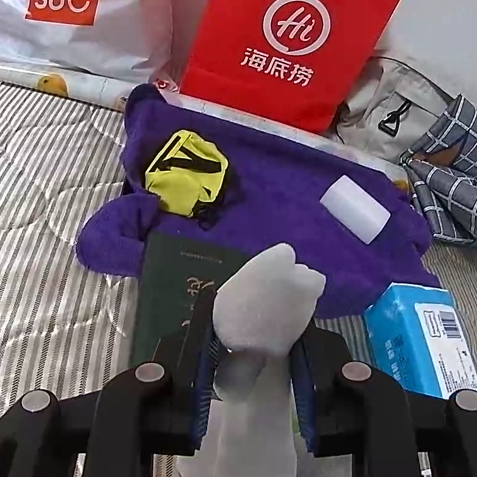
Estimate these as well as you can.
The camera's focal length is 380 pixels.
- Should the dark green book @ (174, 294) go down or up in the frame in order to reach the grey backpack @ (391, 111)?
- Up
- Quick one: is the purple towel @ (287, 196) farther from the lens than the dark green book @ (174, 294), or closer?
- Farther
- On screen, is the grey backpack @ (391, 111) positioned down or up compared with the red paper bag @ (294, 25)?
- Down
- Where is the white roll @ (355, 209) relative to the dark green book @ (174, 294) in the image, left or right?
- Right
- In terms of the image's left and right, which way does the red paper bag @ (294, 25) go to reach the dark green book @ (174, 294)?
- Left
- The purple towel @ (287, 196) is the target. Which way does the grey backpack @ (391, 111) have to move in the image to reach it, right or left?
- Left
